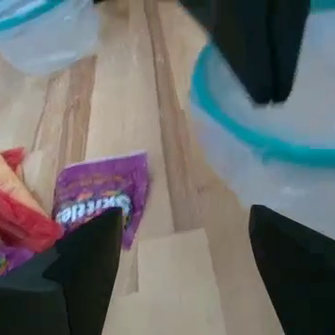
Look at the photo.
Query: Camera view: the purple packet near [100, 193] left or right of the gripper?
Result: Should be left.
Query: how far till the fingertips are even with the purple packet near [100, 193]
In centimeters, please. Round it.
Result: Roughly 9 cm ahead of the tips.
